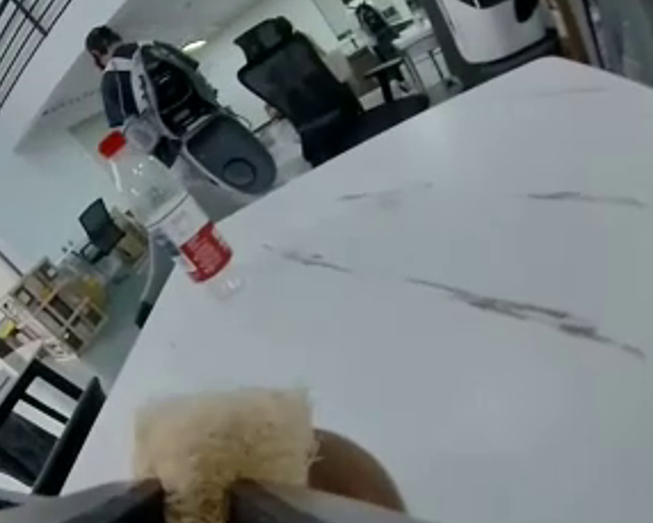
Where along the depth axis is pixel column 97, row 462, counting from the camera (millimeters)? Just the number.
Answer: 259
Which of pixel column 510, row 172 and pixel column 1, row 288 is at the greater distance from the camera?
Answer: pixel column 1, row 288
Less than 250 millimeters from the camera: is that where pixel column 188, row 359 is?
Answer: no
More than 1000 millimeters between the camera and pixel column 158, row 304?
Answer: no
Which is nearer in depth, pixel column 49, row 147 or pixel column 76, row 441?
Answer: pixel column 76, row 441
